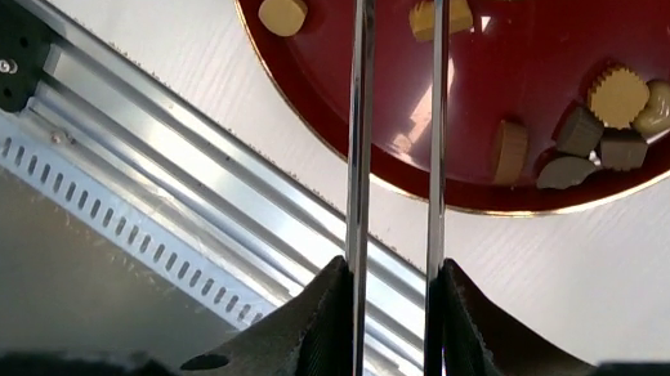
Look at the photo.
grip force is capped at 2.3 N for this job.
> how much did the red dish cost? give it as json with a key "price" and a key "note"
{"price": null, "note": "can't tell the price from a photo"}
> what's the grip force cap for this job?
the grip force is capped at 2.3 N.
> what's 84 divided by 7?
it's 12
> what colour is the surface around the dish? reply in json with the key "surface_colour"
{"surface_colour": "white"}
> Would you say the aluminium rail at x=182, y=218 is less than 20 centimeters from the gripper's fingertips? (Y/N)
N
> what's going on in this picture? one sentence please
a gripper with two shiny metal fingers is over a red dish holding small brown, tan and grey pieces, with a silvery metal rail off to the left.
